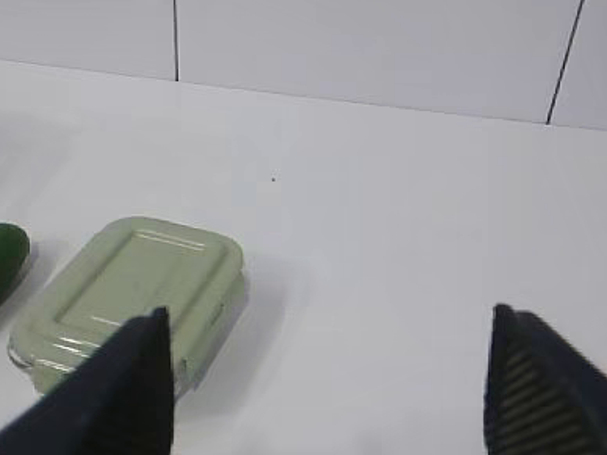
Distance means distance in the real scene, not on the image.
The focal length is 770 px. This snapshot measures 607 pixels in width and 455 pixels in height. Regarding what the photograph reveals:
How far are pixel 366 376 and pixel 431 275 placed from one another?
119 mm

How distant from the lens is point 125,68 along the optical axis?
83.2cm

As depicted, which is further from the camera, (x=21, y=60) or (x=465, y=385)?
(x=21, y=60)

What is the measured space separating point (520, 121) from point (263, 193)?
0.305 metres

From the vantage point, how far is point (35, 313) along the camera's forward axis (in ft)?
1.459

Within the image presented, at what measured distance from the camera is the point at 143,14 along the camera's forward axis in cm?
79.2

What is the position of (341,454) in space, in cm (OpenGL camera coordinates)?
(2.2, -13.2, -45.1)

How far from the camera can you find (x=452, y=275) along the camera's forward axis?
23.15 inches

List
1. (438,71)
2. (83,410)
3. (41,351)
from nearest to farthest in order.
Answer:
(83,410) < (41,351) < (438,71)

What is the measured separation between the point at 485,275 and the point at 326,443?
205 mm

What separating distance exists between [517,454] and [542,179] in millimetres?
637

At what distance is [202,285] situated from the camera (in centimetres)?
47.1

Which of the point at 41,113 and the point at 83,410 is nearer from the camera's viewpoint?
the point at 83,410

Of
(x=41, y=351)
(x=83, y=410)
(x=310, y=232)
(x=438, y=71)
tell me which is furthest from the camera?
(x=438, y=71)

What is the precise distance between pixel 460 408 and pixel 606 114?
0.432 m

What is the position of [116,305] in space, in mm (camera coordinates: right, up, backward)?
(-108, -45, -453)

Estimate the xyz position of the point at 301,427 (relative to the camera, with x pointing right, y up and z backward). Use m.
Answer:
(-0.001, -0.120, -0.465)

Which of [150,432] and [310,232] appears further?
[310,232]

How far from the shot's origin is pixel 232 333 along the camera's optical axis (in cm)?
52.5

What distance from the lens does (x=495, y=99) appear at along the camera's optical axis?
787mm

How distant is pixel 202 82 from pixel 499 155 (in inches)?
12.79

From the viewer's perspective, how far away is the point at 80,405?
3.56 inches

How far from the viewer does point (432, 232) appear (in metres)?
0.631
